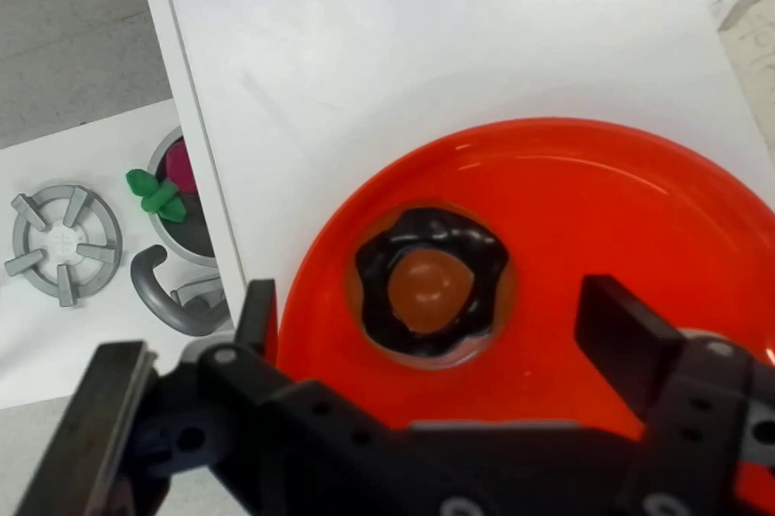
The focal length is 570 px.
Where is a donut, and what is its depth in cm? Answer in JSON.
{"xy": [431, 288], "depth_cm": 20.3}
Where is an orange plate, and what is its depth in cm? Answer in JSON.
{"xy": [583, 192], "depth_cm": 20.3}
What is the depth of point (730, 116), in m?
0.199
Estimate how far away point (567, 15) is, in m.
0.206
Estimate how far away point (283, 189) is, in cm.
23.3
